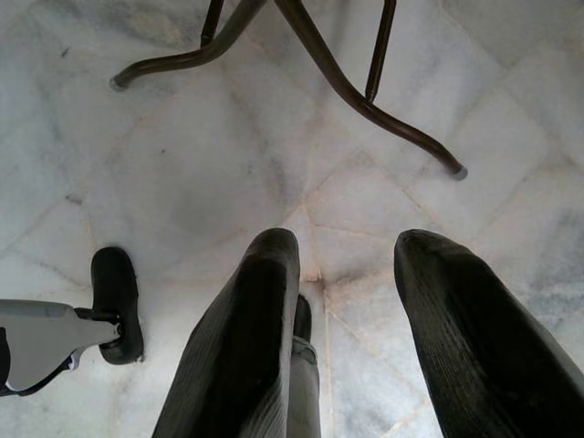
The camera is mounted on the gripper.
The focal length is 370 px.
The spot at pixel [523, 144] is at a depth of 66 cm.
The distance between the lens and the spot at pixel [375, 326] is 64 cm.
Along the camera's viewing axis, the spot at pixel [390, 157] is 66 cm out.
The spot at pixel [373, 182] lies at roughly 66 cm from the camera.
The spot at pixel [444, 295] has a depth from the camera of 7 cm.
The distance between the camera and the spot at pixel [66, 273] comes out to 66 cm.
distance from the spot at pixel [440, 72] to the spot at pixel [66, 273] is roughly 77 cm
Taking depth into account, the spot at pixel [373, 182] and the spot at pixel [390, 157] are 6 cm apart.
